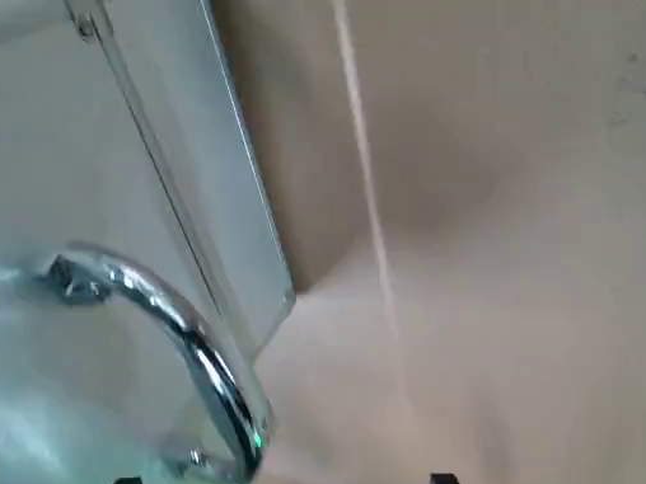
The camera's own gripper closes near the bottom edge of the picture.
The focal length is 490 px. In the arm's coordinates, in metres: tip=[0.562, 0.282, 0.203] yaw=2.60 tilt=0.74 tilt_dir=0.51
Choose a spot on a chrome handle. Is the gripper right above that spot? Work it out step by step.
Chrome handle: at (85, 273)
Going straight down, the gripper lands at: (445, 189)
Offset right in the picture ≈ -0.075 m
Offset up in the picture ≈ 0.051 m, ignoring height (the point only appears below the landing spot because of the viewpoint)
Picture right, in the arm's axes = (cos(yaw), sin(yaw)) = (cos(2.60), sin(2.60)) = (-0.857, 0.516)
Picture up, in the arm's axes = (-sin(yaw), cos(yaw)) = (-0.516, -0.857)
Move = offset right * picture right + offset up * picture up = -0.075 * (-0.857, 0.516) + 0.051 * (-0.516, -0.857) = (0.038, -0.082) m
New position = tip + move = (0.562, 0.282) + (0.038, -0.082) = (0.600, 0.200) m
Distance to move = sqrt(0.038^2 + (-0.082)^2) = 0.090 m
Lined up (within 0.02 m)? 0.090 >= 0.02, so no
